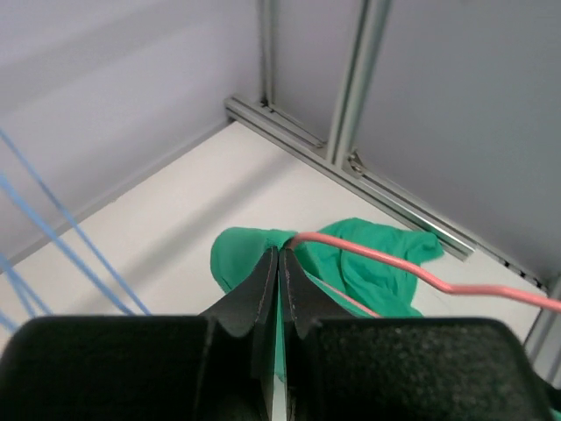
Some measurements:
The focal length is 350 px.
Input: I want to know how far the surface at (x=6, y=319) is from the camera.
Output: 21.3 inches
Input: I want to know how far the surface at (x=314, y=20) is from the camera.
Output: 26.0 inches
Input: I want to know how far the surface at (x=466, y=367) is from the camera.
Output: 1.2 inches
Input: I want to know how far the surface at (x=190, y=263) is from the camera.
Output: 23.8 inches
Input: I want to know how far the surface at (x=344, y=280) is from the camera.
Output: 22.1 inches
